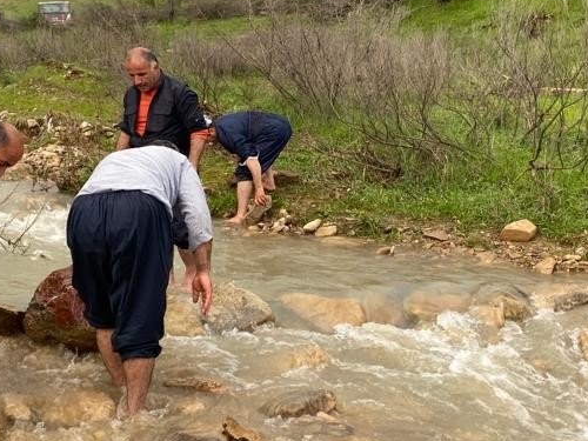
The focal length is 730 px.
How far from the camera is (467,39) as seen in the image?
37.5 feet

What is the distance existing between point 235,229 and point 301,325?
121 inches

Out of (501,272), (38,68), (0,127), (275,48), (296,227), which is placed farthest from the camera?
(38,68)

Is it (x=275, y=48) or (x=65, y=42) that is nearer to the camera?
(x=275, y=48)

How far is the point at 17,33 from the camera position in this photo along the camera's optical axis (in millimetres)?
29437

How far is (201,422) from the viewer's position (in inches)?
161

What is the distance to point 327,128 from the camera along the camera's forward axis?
1114cm

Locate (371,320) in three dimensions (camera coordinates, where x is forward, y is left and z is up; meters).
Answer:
(6.00, -0.63, -0.82)

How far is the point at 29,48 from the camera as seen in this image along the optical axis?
2362 centimetres

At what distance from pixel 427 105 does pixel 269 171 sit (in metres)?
2.28

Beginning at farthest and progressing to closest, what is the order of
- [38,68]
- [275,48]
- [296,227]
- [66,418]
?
1. [38,68]
2. [275,48]
3. [296,227]
4. [66,418]

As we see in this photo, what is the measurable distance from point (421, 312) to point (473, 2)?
20.3 metres

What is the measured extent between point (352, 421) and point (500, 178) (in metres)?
5.48

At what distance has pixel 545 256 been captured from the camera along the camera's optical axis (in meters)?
7.30

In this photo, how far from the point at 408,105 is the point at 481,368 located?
17.5ft

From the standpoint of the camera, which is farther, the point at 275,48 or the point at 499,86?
the point at 275,48

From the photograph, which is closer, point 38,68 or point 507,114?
point 507,114

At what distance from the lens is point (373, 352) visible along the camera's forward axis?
17.4 feet

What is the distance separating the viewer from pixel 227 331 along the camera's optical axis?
18.2ft

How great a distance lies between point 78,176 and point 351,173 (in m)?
4.16

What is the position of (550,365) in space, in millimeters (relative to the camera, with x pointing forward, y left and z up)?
(5213, -1796, -1014)

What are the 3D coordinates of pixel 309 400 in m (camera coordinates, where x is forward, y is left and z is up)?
(4.31, -0.09, -1.06)

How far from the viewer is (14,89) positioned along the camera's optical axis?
1898 centimetres
